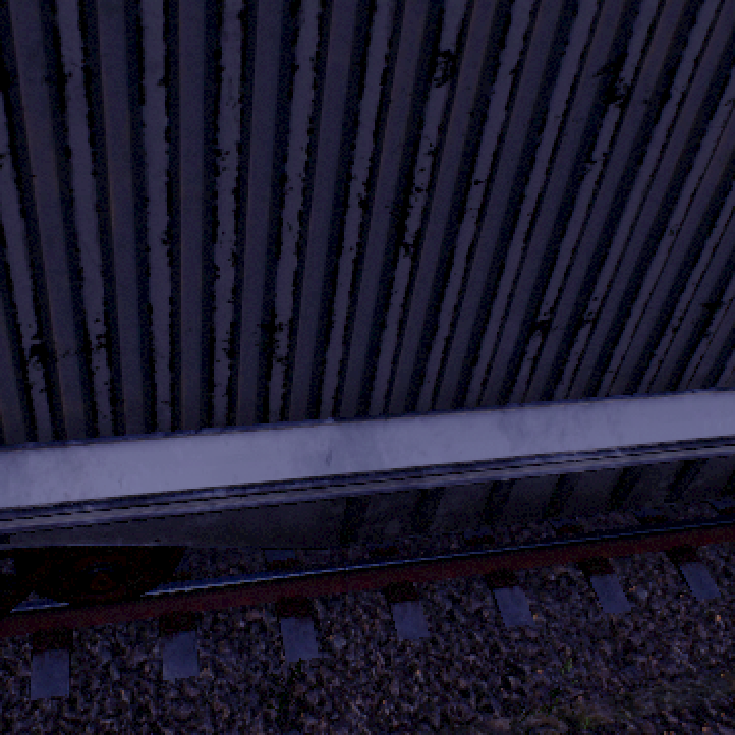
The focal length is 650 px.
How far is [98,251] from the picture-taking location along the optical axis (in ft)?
8.33

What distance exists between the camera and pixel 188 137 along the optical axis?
7.96 ft

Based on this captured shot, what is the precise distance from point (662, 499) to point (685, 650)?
108 centimetres

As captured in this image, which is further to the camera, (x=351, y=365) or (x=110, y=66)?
(x=351, y=365)

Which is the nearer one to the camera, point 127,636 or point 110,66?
point 110,66

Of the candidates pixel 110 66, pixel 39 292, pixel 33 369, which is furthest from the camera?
pixel 33 369

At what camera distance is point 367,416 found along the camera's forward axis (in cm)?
354

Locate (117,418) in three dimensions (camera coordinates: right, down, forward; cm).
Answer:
(-123, 24, 306)

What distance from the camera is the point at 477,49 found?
2.61 meters

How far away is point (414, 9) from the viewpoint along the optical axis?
2436 mm

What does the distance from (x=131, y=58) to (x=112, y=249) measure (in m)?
0.77

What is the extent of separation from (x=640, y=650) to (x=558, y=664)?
63cm

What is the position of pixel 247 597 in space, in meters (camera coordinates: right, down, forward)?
(-0.83, 1.54, 4.40)

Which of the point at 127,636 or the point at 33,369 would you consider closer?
the point at 33,369

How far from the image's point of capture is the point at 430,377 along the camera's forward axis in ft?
11.6

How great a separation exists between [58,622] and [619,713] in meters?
3.62

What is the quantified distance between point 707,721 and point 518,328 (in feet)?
9.65

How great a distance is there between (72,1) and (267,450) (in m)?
2.17

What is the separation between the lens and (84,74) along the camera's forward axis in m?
2.15

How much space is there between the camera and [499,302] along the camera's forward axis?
3384mm

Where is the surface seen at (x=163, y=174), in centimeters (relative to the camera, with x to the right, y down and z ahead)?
(-81, -77, 245)

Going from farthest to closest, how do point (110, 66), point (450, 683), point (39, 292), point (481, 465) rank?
point (450, 683) → point (481, 465) → point (39, 292) → point (110, 66)

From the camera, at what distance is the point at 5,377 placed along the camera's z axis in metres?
2.77
